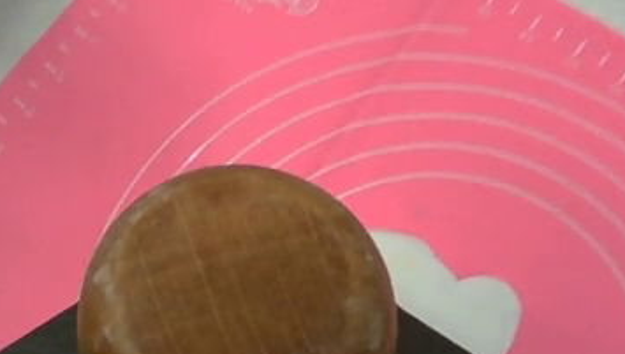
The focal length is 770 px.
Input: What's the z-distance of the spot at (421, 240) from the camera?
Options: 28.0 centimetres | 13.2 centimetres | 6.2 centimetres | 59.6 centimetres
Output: 28.0 centimetres
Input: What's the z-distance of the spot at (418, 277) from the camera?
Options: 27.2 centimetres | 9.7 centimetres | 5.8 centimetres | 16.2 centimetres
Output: 27.2 centimetres
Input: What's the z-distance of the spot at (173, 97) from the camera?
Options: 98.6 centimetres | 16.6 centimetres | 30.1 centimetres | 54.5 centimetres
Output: 30.1 centimetres
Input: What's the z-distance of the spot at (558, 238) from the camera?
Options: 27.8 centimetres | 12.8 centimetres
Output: 27.8 centimetres
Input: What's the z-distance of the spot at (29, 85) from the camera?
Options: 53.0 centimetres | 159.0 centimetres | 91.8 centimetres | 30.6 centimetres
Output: 30.6 centimetres
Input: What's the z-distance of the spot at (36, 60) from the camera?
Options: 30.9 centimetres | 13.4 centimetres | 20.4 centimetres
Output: 30.9 centimetres
